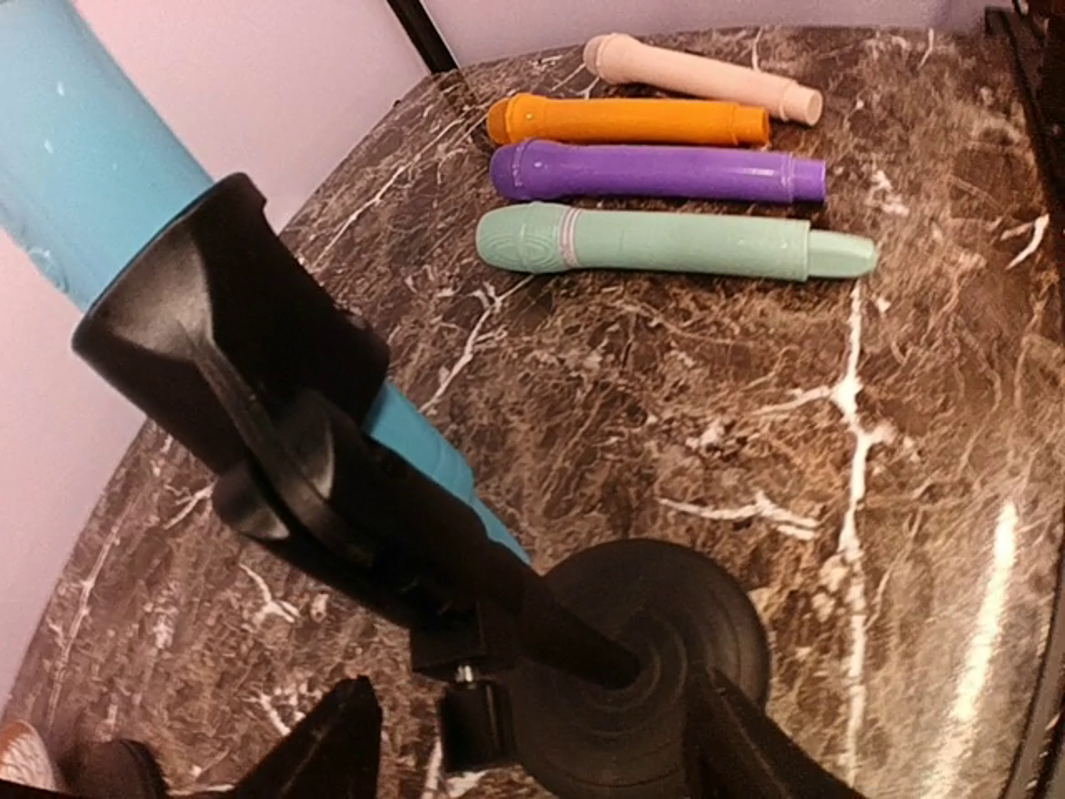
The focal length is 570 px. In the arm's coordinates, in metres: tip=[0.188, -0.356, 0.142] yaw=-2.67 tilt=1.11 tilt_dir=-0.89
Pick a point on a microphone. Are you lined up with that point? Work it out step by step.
Microphone: pixel (530, 170)
Where the gripper would land if lowered vertically: (532, 704)
Offset right in the image ≈ -0.030 m
Offset up in the image ≈ 0.337 m
Image right, in the arm's axes = (cos(yaw), sin(yaw)) = (cos(-2.67), sin(-2.67)) = (-0.891, -0.454)
Image up, in the arm's axes = (-sin(yaw), cos(yaw)) = (0.454, -0.891)
Move = offset right × image right + offset up × image up = -0.030 × (-0.891, -0.454) + 0.337 × (0.454, -0.891) = (0.180, -0.287) m
Target = tip + move = (0.188, -0.356) + (0.180, -0.287) = (0.368, -0.643) m
Length of the move = √(0.180² + (-0.287)²) = 0.339 m
Lined up (within 0.02 m)? 0.339 ≥ 0.02, so no
